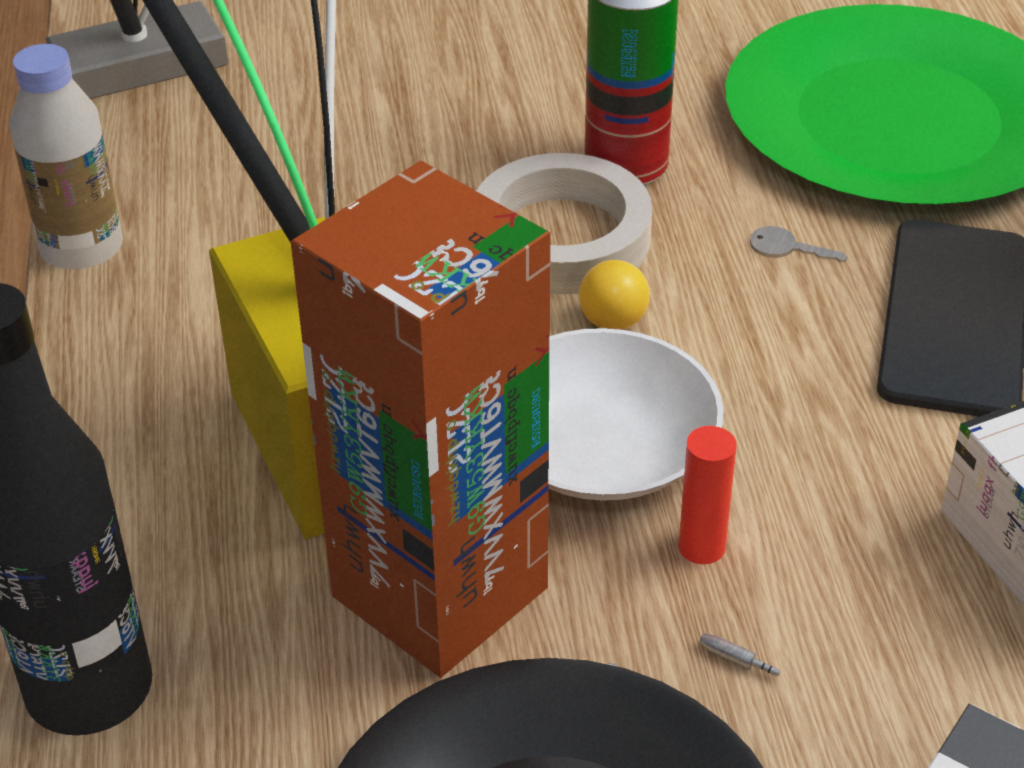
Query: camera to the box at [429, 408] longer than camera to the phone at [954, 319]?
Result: No
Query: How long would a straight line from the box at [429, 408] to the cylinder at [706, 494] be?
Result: 189 millimeters
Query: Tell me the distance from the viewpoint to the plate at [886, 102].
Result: 1184 millimeters
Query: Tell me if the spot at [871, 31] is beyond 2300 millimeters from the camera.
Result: No
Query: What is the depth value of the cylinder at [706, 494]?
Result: 863 millimeters
